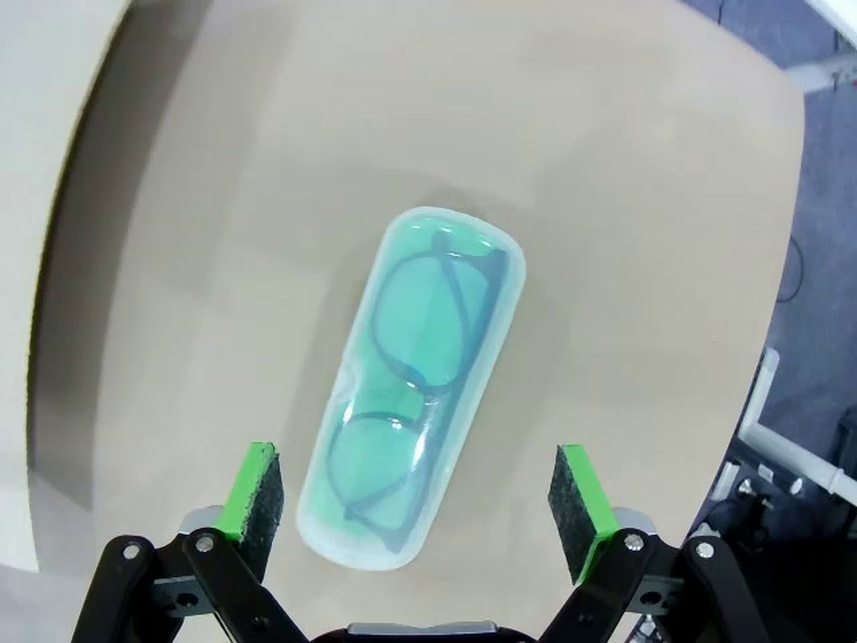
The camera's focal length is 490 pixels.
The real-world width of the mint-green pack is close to 7 centimeters.
